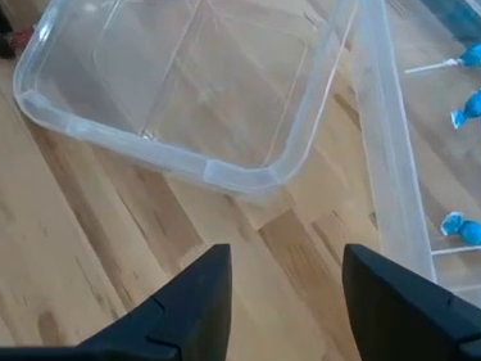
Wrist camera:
<question>What is the full left/right, up/down, forward/back move of the jaws toward the white stick seen at (449, 62), in centimetres?</question>
<answer>right by 18.0 centimeters, up by 2.9 centimeters and forward by 33.0 centimeters</answer>
<question>distance from fingertips to the blue lollipop seen at (472, 231), in centimetres?</question>
<answer>29.4 centimeters</answer>
